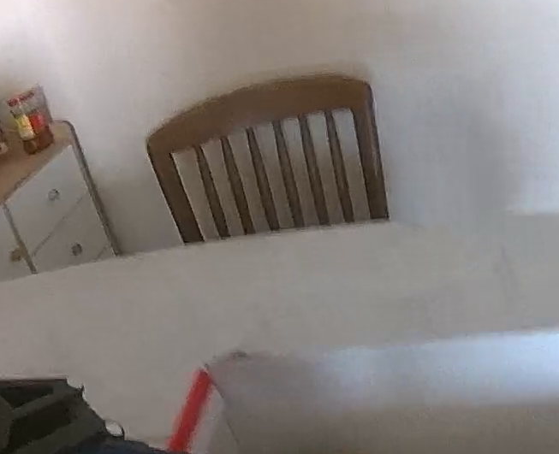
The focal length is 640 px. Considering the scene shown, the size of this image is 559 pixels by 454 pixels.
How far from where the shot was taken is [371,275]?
22.79 inches

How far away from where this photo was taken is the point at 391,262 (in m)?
0.587

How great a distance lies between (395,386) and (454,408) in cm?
3.4

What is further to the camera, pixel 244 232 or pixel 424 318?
pixel 244 232

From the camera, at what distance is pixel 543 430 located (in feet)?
1.024

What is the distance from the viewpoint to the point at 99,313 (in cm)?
66.1

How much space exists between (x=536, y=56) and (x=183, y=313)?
0.871 meters

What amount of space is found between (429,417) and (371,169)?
3.070 ft

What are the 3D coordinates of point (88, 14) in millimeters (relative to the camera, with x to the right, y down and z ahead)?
(-418, -460, 1276)

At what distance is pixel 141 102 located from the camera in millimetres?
1348

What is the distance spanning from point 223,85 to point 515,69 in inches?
22.66

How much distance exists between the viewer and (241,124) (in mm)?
1243

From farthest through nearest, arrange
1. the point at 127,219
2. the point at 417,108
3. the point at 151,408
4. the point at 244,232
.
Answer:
the point at 127,219
the point at 244,232
the point at 417,108
the point at 151,408

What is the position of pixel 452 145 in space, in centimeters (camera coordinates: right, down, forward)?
(33.8, -16.9, 125.2)

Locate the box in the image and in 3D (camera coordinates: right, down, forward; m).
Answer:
(465, 403), at (0.096, 0.092, 0.316)

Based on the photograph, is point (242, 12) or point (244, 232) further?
point (244, 232)

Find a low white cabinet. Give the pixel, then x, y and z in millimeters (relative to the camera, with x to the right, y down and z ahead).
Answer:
(11, 232), at (-521, -10, 1171)

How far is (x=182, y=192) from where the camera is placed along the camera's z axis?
1.275 metres

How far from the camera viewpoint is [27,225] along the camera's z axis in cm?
122.0
